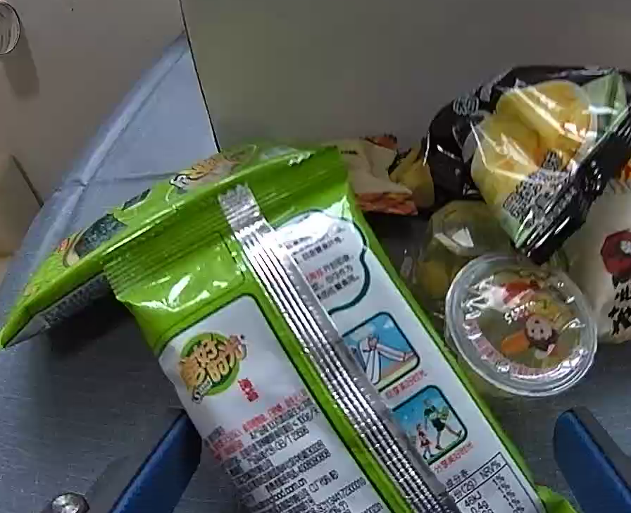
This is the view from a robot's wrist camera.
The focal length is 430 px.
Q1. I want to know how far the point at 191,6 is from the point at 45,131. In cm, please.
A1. 56.2

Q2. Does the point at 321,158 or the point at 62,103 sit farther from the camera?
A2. point at 62,103

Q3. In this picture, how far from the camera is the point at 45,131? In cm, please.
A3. 56.6

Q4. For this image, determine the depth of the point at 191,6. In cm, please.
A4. 15.8

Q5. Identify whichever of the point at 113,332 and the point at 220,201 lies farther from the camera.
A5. point at 113,332

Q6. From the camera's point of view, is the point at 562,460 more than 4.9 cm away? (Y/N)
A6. Y

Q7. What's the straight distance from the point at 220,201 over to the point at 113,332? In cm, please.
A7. 8.2

